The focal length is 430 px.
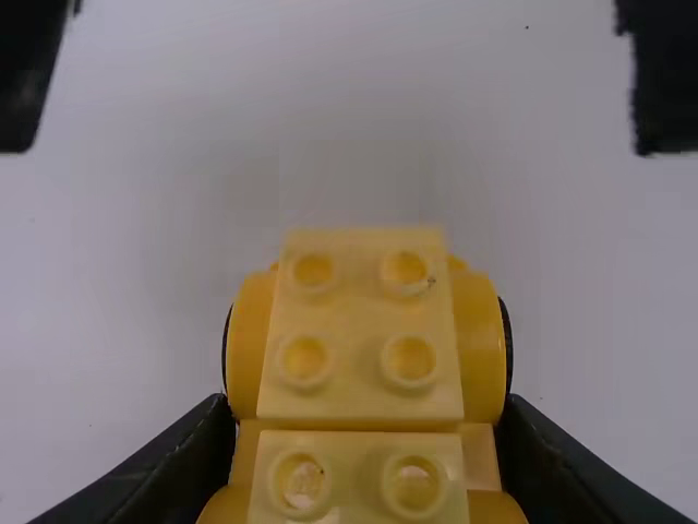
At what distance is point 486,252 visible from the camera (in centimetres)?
13.3

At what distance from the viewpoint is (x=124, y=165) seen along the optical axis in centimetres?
16.3

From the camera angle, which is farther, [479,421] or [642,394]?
[642,394]

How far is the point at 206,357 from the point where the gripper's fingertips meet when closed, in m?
0.049

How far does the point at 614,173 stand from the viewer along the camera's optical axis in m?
0.149

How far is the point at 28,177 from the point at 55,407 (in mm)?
99

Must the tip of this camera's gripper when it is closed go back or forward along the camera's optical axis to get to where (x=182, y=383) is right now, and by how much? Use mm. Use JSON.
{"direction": "forward", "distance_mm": 19}

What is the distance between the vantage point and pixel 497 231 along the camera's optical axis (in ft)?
0.449

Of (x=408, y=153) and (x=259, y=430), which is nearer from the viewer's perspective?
(x=259, y=430)

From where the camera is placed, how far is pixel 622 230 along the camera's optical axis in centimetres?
13.5

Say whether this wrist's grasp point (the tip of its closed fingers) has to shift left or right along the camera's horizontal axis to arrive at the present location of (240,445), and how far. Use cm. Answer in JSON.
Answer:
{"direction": "left", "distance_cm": 2.2}

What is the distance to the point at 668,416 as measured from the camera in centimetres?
10.3

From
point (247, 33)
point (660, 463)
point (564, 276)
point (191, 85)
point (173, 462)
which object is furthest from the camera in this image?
point (247, 33)

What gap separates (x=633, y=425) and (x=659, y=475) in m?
0.011

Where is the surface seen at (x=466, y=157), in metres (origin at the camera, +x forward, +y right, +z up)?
(0.157, 0.040, 0.040)

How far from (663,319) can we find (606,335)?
0.018 meters

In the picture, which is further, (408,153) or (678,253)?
(408,153)

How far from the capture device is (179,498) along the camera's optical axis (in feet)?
0.184

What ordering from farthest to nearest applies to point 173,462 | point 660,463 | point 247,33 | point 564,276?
point 247,33 → point 564,276 → point 660,463 → point 173,462

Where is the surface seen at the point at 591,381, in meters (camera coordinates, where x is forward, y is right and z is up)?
(0.109, 0.060, -0.030)

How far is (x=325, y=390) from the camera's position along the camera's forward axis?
2.62 inches

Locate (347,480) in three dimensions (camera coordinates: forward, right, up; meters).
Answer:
(0.061, -0.002, -0.031)

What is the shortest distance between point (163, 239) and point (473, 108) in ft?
0.421

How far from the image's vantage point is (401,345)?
0.228ft

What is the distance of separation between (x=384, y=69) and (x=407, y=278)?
0.145 metres

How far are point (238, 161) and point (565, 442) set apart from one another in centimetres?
14.0

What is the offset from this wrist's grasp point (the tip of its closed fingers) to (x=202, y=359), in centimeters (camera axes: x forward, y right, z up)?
(2.2, -4.4, 0.9)
